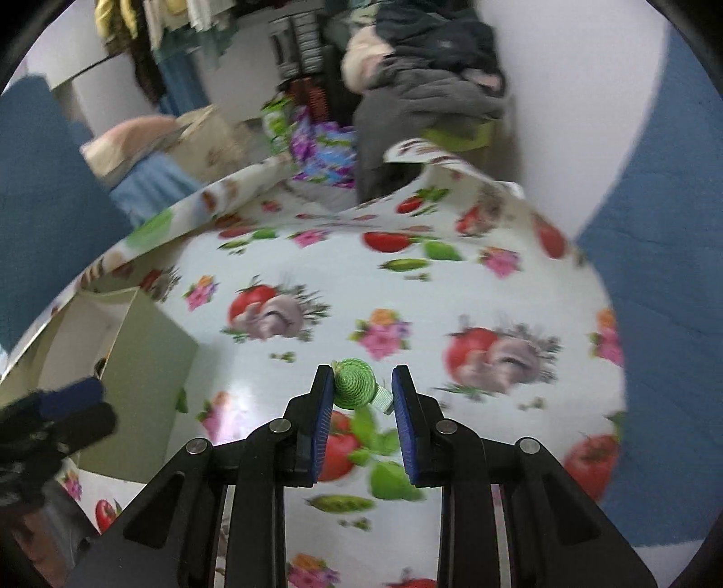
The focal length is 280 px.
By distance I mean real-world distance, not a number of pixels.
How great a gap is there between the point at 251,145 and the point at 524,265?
0.868 meters

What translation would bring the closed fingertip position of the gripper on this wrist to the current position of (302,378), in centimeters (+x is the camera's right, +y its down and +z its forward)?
(-5.3, 3.5, 12.0)

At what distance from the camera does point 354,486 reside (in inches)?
7.57

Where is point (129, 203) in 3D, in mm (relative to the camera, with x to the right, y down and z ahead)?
(-445, -191, 378)

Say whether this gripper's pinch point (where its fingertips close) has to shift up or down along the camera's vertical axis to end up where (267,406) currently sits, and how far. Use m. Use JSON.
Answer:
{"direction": "down", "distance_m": 0.060}

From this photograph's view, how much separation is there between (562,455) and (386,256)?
0.898 feet

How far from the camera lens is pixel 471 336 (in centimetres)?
25.7

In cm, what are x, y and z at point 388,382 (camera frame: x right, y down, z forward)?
(2.7, 7.3, 24.2)

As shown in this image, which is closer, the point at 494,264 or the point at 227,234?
the point at 494,264

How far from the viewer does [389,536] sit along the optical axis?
16.5 centimetres

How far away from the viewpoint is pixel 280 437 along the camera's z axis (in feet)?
0.239

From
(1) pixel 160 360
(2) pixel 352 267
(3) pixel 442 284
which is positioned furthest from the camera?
(2) pixel 352 267

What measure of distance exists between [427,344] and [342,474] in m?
0.143

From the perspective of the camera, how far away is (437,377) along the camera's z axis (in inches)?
9.46

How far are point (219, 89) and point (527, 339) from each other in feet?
8.611

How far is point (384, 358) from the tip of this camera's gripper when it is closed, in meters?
0.129

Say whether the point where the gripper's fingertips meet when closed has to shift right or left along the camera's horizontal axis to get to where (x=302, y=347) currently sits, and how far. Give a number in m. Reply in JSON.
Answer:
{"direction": "left", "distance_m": 0.057}

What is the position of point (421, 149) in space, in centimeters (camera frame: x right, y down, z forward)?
(10.2, -24.5, 39.3)

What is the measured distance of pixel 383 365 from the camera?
9.93 inches

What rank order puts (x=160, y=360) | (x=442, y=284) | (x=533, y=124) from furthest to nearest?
(x=533, y=124)
(x=442, y=284)
(x=160, y=360)

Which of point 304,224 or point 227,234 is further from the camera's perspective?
point 304,224

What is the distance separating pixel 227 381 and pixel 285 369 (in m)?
0.064

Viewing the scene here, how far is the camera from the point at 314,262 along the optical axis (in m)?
0.325

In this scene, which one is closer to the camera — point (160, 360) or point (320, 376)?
point (320, 376)

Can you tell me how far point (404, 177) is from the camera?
2.291 ft

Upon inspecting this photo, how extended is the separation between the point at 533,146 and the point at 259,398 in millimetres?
747

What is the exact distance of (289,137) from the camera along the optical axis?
115.5 cm
